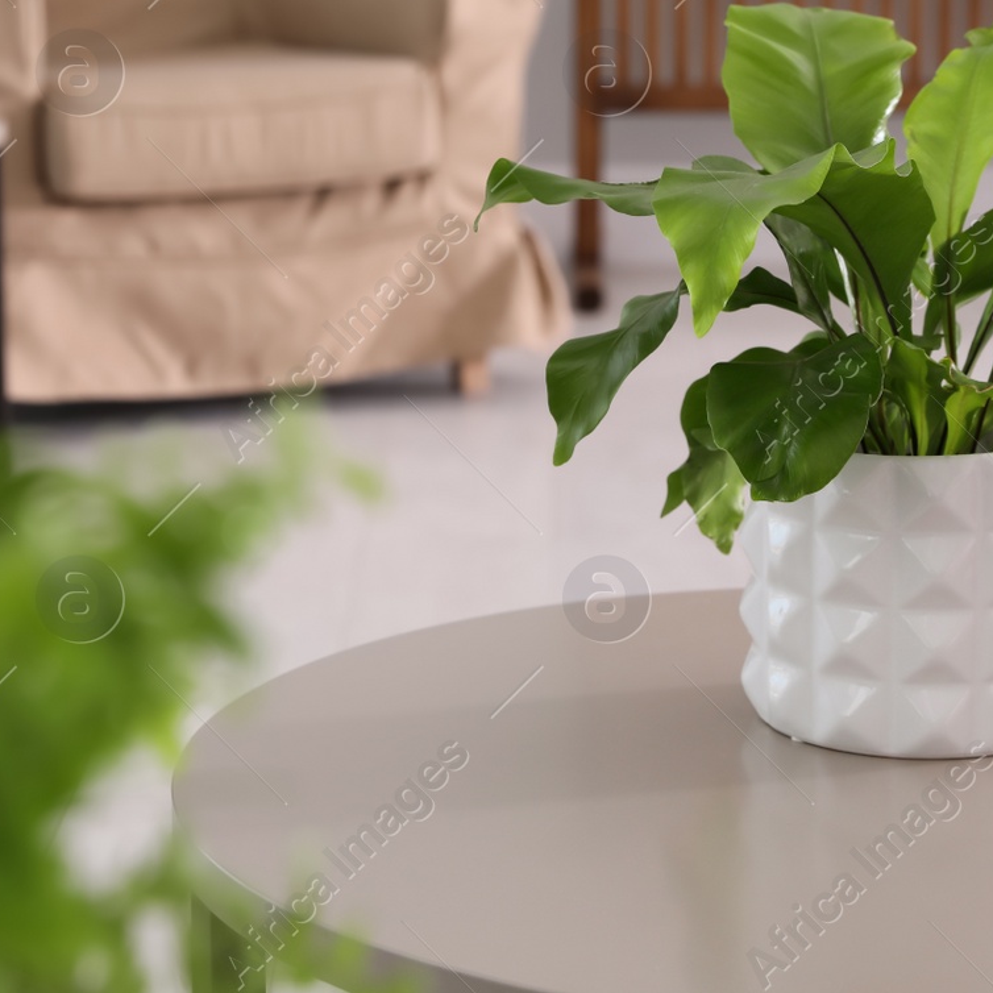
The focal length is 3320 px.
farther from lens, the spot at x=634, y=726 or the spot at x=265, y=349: The spot at x=265, y=349.
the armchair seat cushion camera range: 4.09 metres.
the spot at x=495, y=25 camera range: 4.19 metres.
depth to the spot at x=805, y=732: 2.14 metres.
